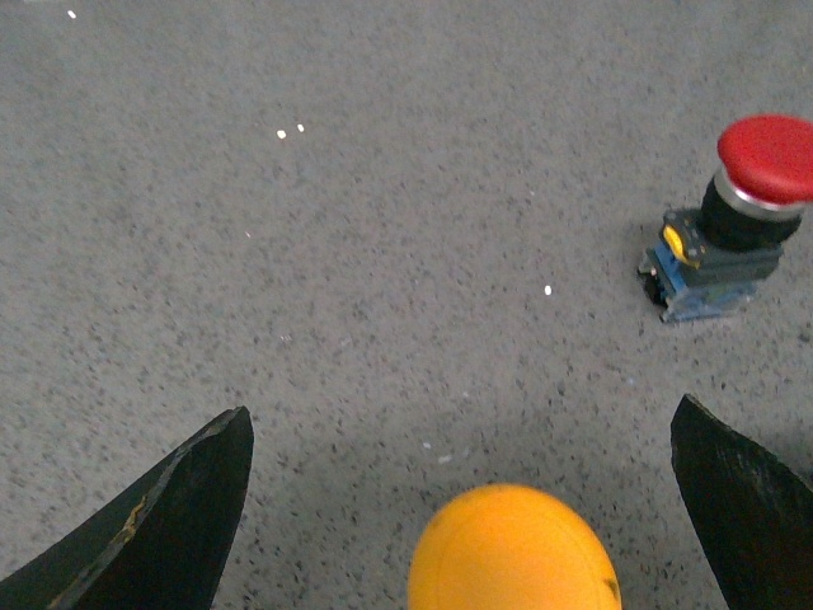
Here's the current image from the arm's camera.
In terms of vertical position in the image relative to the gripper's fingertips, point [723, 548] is further down.
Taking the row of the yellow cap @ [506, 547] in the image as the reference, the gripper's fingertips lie above it.
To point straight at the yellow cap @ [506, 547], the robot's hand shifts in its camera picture down.
